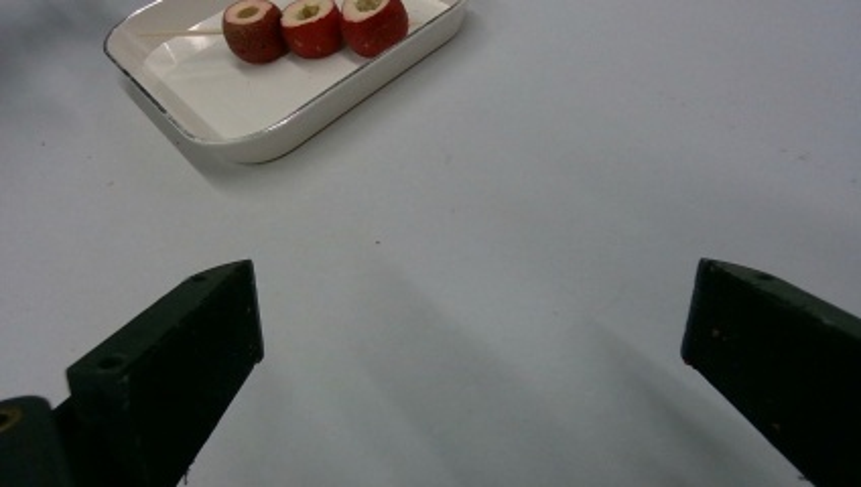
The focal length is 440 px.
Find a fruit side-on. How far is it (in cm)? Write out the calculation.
Location: (313, 27)
Edge pixels: (283, 29), (340, 29)
Size in the image = 340 − 283 = 57 px
Physical size ≈ 2.6 cm
Distance = focal length × physical size ÷ size in the image = 440 × 2.6 ÷ 57 = 20.1 cm
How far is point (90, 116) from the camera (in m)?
0.22
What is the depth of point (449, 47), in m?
0.21
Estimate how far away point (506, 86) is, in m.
0.18
